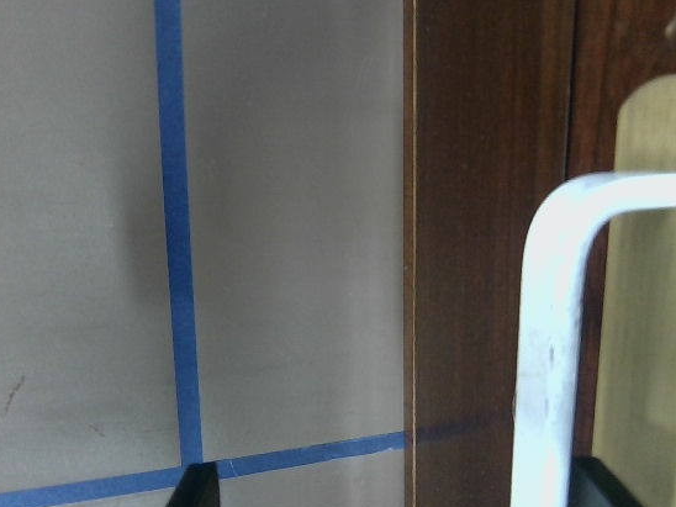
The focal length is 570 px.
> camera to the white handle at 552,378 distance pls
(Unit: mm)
126 mm
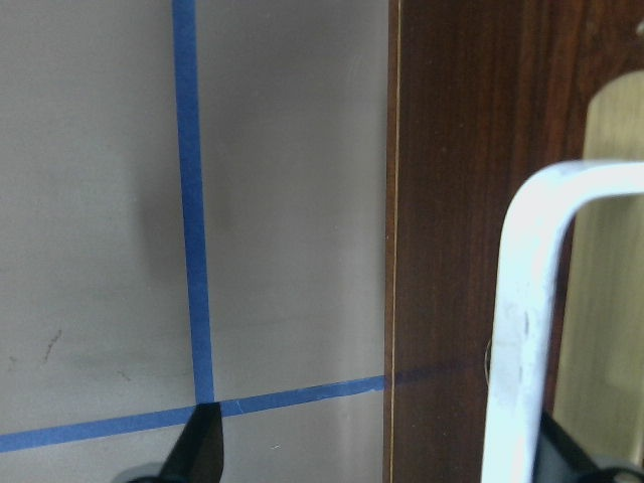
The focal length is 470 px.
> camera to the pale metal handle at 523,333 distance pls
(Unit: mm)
128 mm
